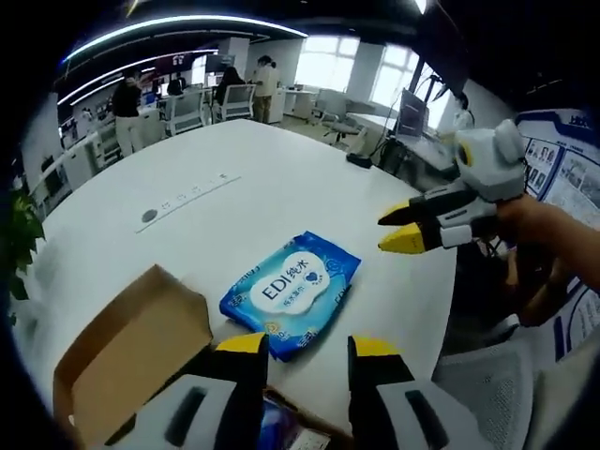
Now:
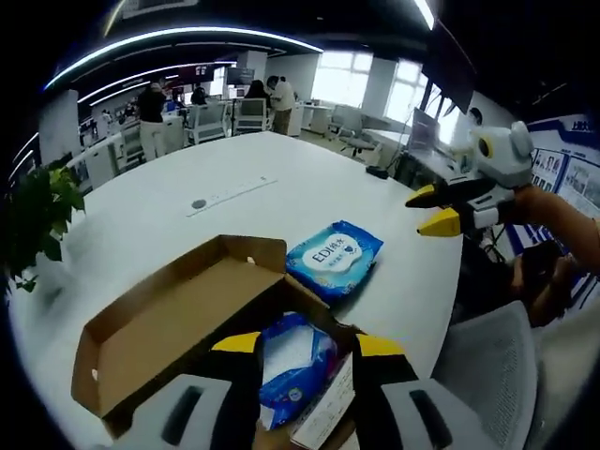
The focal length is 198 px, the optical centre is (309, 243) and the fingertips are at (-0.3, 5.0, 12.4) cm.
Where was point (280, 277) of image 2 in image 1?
[206, 344]
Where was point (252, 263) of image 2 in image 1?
[184, 312]
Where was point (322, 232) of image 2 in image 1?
[279, 252]
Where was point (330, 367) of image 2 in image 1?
[281, 438]
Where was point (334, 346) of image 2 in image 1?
[284, 419]
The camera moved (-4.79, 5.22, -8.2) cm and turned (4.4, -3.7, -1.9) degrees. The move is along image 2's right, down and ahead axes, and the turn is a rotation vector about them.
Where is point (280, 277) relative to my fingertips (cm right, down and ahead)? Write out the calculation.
In image 1: (206, 344)
Lens distortion: too large to triangulate
Depth: about 21.2 cm
Right of the camera = (x - centre x) * depth / focal length = (280 - 309) * 21.2 / 198 = -3.1 cm
Down from the camera = (y - centre y) * depth / focal length = (277 - 243) * 21.2 / 198 = 3.6 cm
Offset = (right, down, depth) - fingertips = (-3.1, 3.6, 21.2) - (-0.3, 5.0, 12.4) = (-2.8, -1.4, 8.8) cm
If I closed now, would that point be between the fingertips? no
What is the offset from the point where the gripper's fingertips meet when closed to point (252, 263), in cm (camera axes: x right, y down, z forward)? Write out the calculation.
In image 1: (184, 312)
Lens distortion: too large to triangulate
Depth: about 26.2 cm
Right of the camera: about -7.7 cm
Down from the camera: about 2.7 cm
Offset = (right, down, depth) - fingertips = (-7.7, 2.7, 26.2) - (-0.3, 5.0, 12.4) = (-7.4, -2.3, 13.8) cm
If I closed now, would that point be between the fingertips? no
